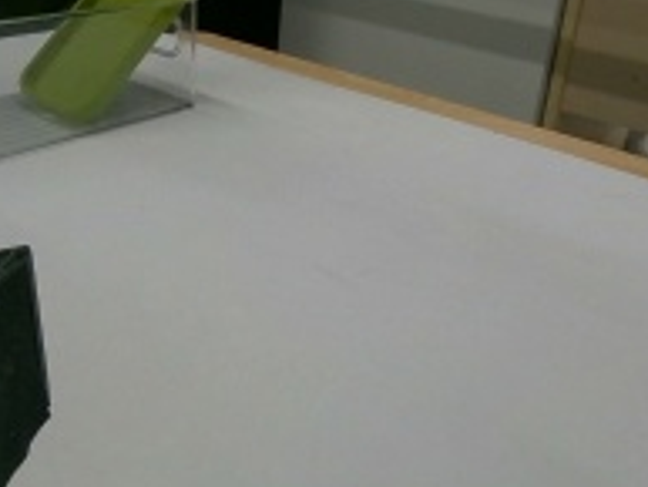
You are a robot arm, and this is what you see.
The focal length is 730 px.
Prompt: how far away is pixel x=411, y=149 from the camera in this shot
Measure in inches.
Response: 17.4 in

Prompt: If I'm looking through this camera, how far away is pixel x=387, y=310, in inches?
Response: 11.3 in

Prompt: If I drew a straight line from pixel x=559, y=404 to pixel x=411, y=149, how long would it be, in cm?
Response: 22.9 cm

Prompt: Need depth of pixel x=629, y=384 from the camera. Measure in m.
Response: 0.257 m

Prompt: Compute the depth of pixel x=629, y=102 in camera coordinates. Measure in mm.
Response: 1454 mm

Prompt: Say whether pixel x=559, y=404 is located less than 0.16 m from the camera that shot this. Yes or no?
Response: no

